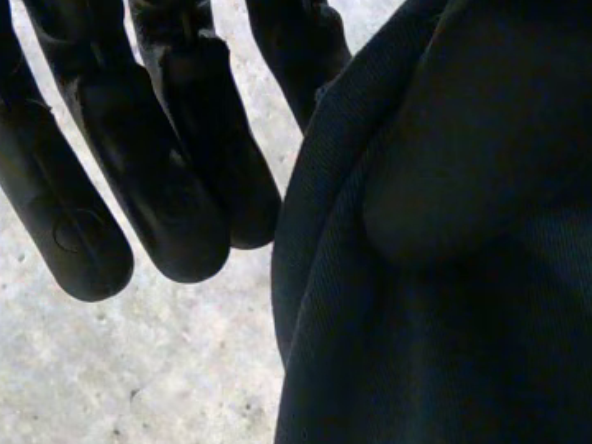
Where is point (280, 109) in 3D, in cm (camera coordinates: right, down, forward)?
(-2.0, -13.4, 79.5)

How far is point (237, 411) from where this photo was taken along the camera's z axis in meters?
0.626

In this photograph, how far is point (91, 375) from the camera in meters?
0.569

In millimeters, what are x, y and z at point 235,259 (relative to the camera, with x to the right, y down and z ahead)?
(-65, 40, 690)

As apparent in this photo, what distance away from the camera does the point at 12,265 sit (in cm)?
57.2

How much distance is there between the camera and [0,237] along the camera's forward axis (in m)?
0.577

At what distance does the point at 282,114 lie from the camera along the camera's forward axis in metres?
0.794

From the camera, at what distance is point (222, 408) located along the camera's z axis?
2.032 ft

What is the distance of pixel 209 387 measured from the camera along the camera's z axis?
62.1 centimetres

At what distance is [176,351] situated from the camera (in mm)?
619

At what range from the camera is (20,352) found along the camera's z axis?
0.547m
